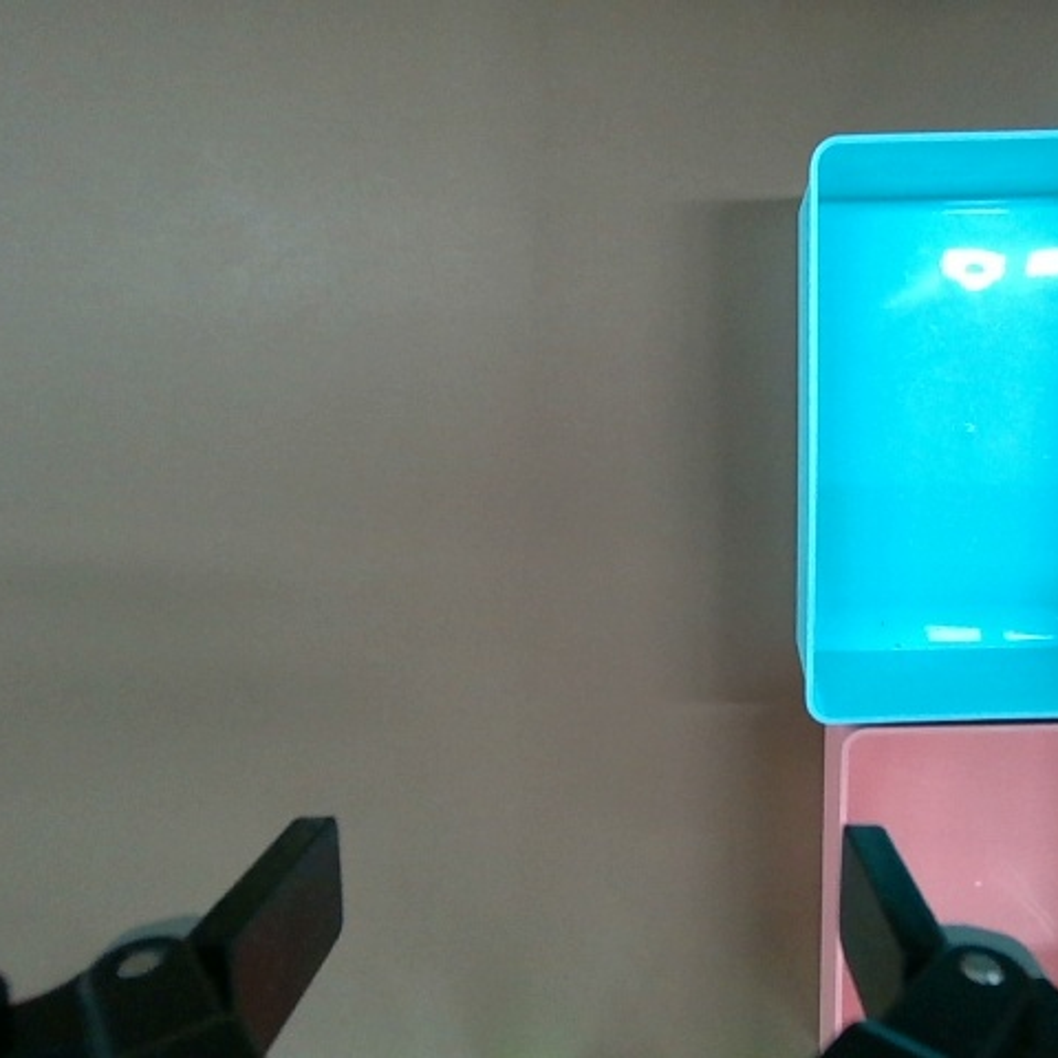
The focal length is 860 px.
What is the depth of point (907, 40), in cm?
51.8
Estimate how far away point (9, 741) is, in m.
0.603
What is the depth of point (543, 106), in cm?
52.7
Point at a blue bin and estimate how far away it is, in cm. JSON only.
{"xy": [1032, 307], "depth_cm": 54.3}
